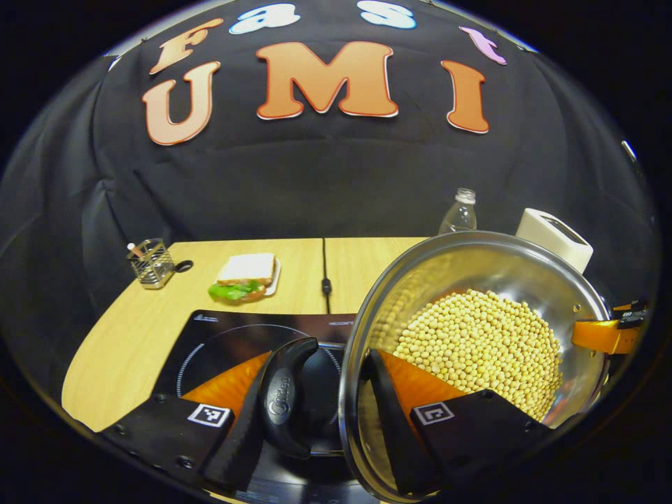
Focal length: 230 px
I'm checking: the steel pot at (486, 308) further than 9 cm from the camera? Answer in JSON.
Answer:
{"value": true}
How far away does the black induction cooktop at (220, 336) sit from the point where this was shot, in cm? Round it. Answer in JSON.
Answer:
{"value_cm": 26}
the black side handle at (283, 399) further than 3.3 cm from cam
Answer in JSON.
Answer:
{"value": true}
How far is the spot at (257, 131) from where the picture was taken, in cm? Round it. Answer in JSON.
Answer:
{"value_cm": 47}
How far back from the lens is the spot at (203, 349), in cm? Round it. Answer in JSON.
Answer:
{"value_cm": 23}
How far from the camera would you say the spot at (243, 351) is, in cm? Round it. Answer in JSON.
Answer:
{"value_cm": 24}
